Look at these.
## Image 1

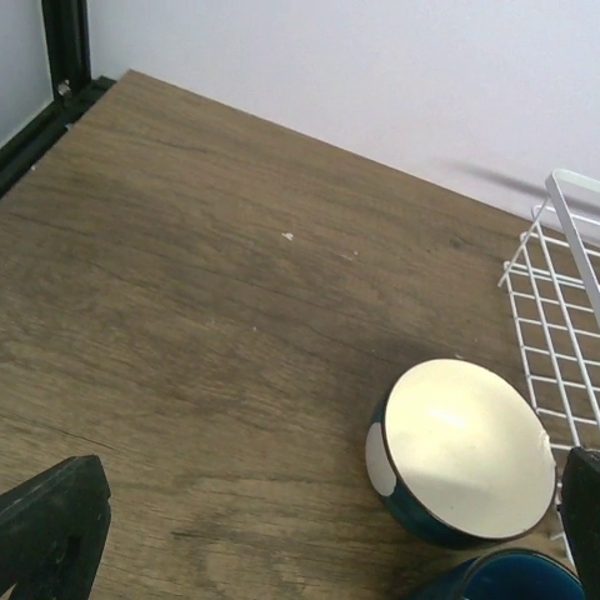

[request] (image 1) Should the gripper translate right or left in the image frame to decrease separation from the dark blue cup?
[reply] Right.
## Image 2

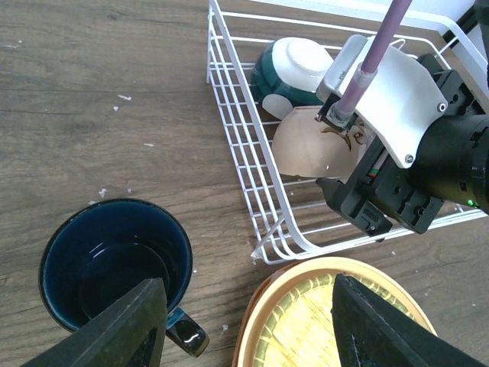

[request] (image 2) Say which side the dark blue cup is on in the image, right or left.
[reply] Left.
